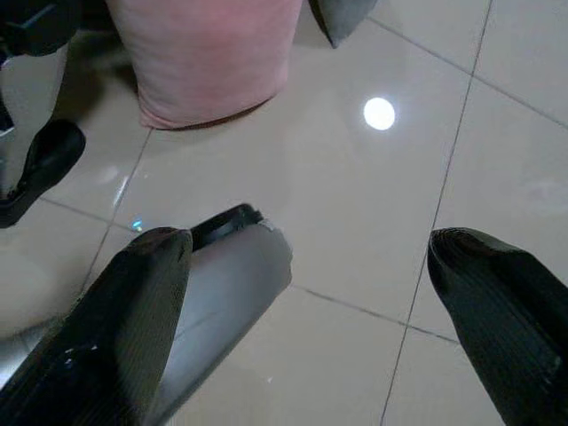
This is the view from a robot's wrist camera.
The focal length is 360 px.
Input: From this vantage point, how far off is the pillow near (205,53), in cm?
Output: 42.6cm
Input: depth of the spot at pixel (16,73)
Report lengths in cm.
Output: 34.4cm
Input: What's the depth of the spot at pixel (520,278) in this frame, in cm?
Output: 6.7cm
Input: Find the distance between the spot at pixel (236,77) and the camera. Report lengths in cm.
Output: 48.7cm
